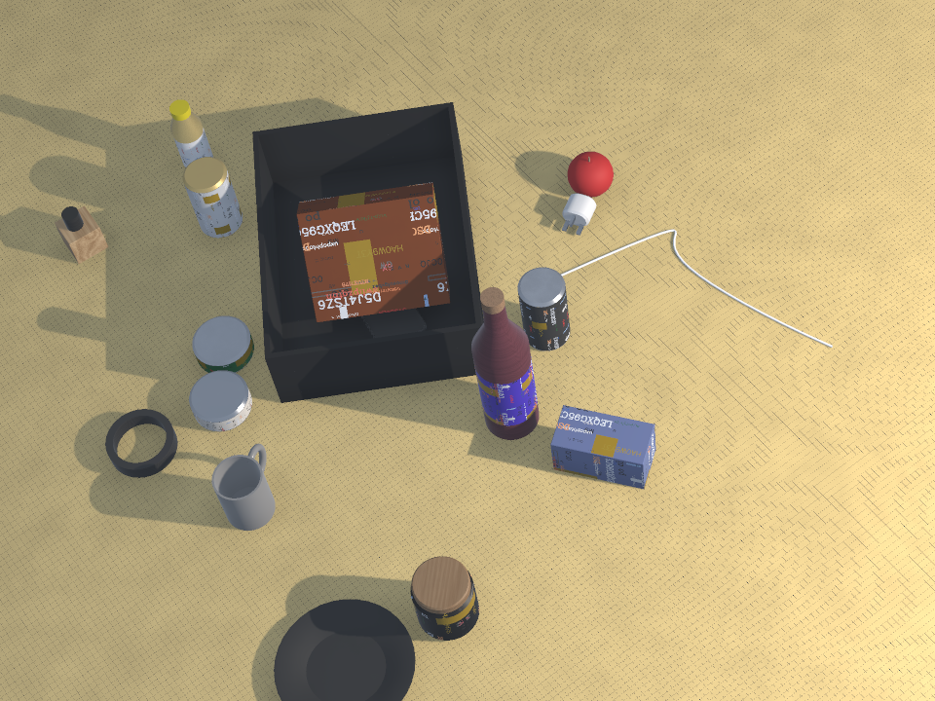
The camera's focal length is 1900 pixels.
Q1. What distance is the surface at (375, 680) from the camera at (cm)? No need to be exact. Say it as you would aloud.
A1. two hundred forty-six centimetres

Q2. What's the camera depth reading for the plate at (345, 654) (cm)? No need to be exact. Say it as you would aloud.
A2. two hundred forty-eight centimetres

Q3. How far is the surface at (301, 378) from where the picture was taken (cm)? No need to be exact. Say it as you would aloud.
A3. two hundred sixty-five centimetres

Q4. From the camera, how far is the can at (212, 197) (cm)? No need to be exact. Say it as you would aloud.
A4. two hundred seventy-eight centimetres

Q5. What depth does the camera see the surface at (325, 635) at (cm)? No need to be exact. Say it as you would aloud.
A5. two hundred fifty centimetres

